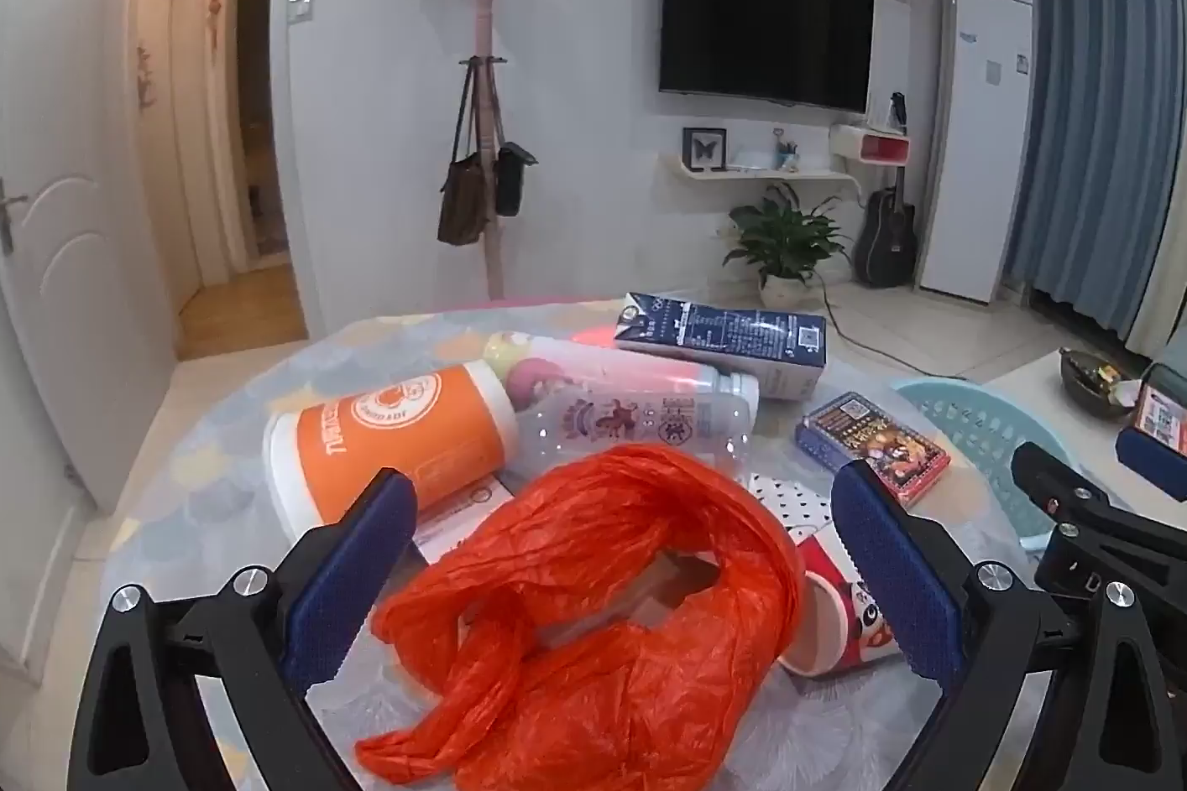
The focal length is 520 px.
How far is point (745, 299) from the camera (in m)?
2.242
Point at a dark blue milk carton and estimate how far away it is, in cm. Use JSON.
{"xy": [724, 342], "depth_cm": 30.4}
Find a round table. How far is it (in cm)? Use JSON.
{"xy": [232, 444], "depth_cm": 28.2}
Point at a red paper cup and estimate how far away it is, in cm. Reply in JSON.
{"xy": [837, 620], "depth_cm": 15.6}
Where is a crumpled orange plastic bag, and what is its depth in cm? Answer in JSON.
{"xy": [593, 628], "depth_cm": 16.2}
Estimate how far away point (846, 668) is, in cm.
17.1
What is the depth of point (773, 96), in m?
1.886
